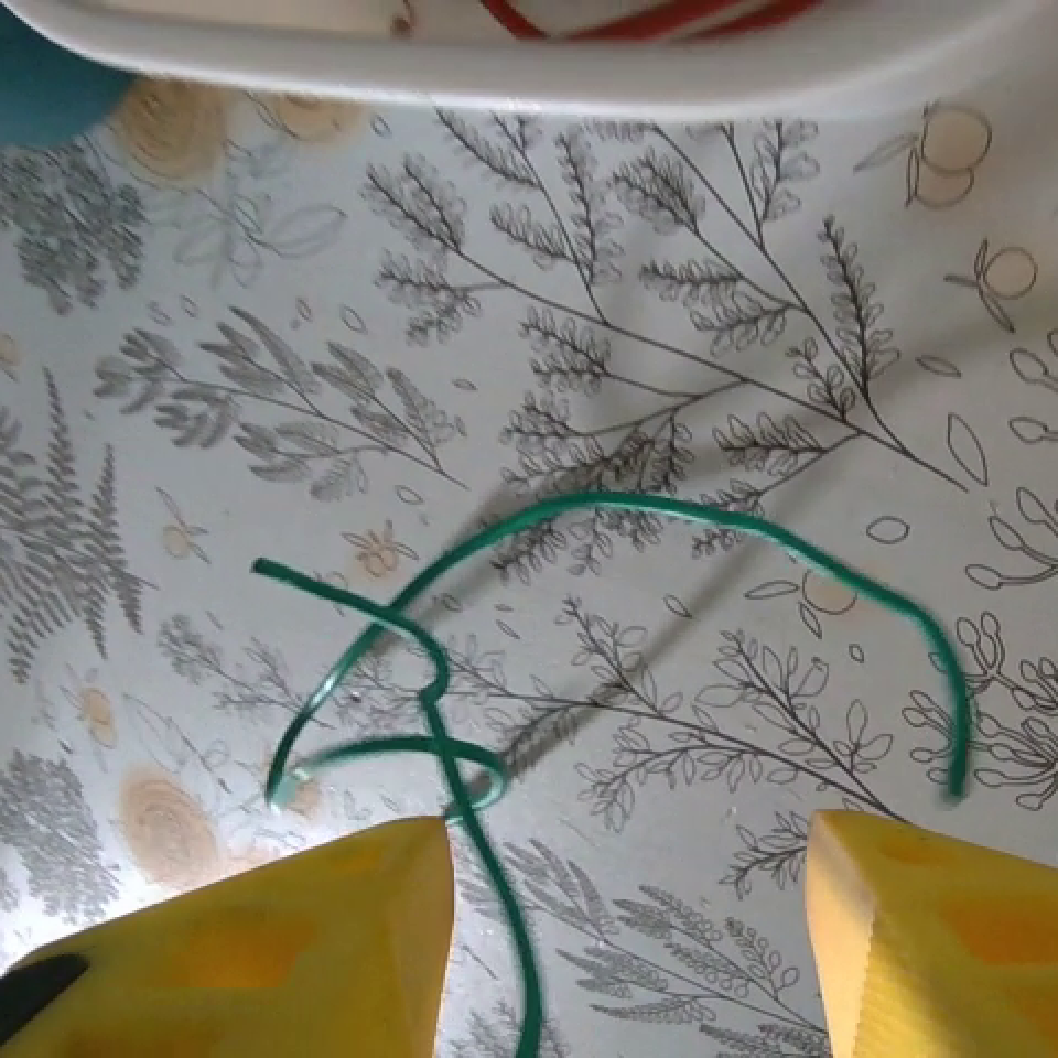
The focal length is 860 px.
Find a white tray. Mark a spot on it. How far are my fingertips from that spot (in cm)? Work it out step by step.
Where the fingertips would meet: at (630, 856), depth ~ 9.3 cm
White tray: at (283, 45), depth ~ 9.0 cm
Forward = object depth - fingertip depth = 9.0 - 9.3 = -0.3 cm
Right of the fingertips ~ -3.7 cm
Down from the fingertips ~ -8.7 cm
Straight-line distance = sqrt(forward**2 + right**2 + down**2) = sqrt((-0.3)**2 + (-3.7)**2 + (-8.7)**2) = 9.5 cm
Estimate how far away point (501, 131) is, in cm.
15.0
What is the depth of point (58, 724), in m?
0.251
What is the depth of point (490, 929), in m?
0.193
